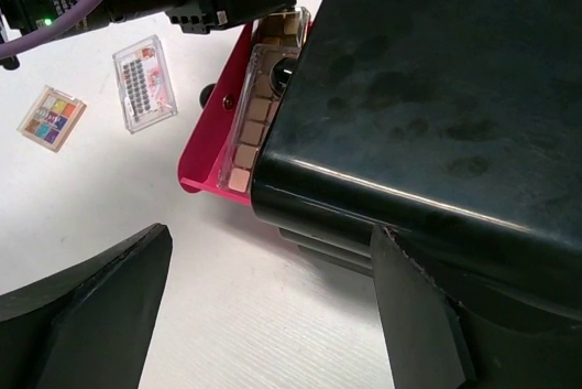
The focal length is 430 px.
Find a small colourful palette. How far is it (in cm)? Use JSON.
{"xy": [54, 114], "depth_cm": 55.5}
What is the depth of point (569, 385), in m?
0.052
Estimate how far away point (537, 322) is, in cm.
7.0
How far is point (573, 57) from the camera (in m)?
0.219
